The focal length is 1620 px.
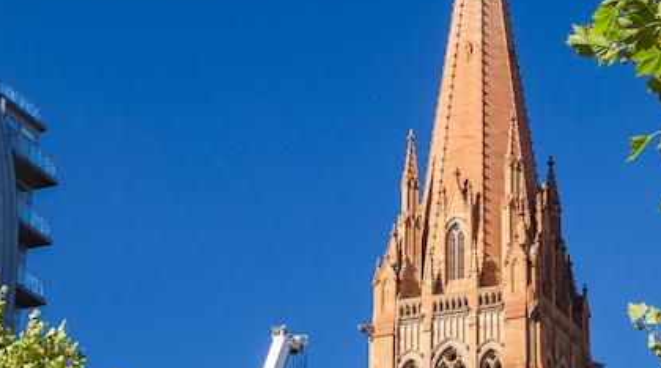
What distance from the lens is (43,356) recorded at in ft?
87.4

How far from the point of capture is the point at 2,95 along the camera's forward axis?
2906 inches

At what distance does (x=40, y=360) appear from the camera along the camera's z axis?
26.6 meters

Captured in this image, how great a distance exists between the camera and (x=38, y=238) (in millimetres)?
71252
